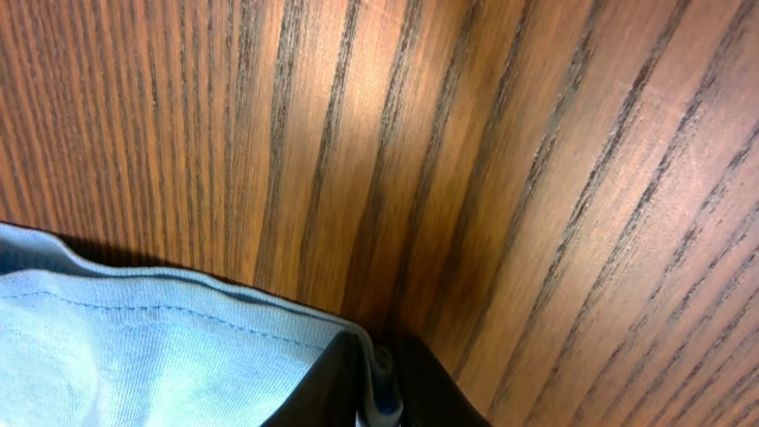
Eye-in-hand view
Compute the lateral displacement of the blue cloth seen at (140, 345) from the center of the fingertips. Something like 2.4 inches left.
